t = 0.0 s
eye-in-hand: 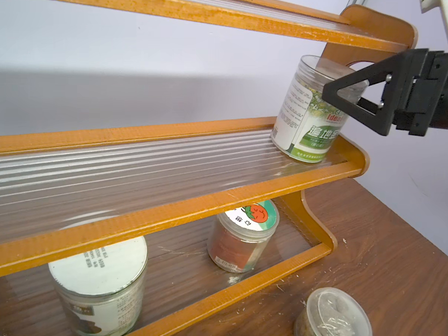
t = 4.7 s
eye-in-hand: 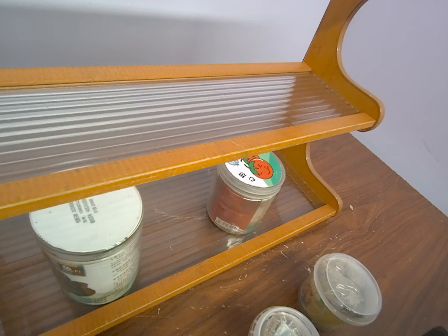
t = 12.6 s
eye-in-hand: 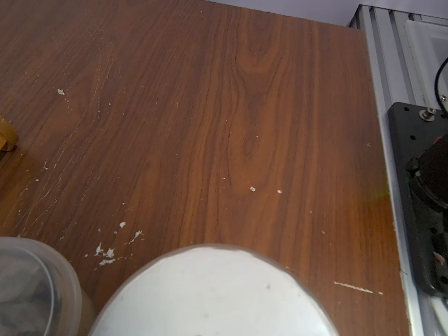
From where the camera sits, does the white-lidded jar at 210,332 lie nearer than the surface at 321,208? Yes.
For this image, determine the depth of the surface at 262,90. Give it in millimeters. The depth is 297 mm.
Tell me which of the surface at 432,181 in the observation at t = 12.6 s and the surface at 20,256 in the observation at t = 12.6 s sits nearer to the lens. It looks like the surface at 20,256 in the observation at t = 12.6 s is nearer.
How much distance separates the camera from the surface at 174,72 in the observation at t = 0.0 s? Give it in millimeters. I'd say 548 mm.
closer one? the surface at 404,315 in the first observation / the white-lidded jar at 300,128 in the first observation The white-lidded jar at 300,128 in the first observation, by the look of it.
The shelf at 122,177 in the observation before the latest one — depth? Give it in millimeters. I'd estimate 163 mm.
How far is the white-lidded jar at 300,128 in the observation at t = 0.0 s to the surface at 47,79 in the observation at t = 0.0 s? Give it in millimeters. They're about 418 mm apart.
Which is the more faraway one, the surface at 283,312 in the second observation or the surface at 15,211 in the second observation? The more distant is the surface at 283,312 in the second observation.
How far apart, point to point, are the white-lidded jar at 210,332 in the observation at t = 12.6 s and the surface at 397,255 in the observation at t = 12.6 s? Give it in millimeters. Around 201 mm, point to point.
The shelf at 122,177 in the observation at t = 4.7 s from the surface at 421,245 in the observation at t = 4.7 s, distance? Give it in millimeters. approx 532 mm
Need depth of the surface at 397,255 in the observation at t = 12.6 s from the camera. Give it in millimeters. It's about 207 mm away.
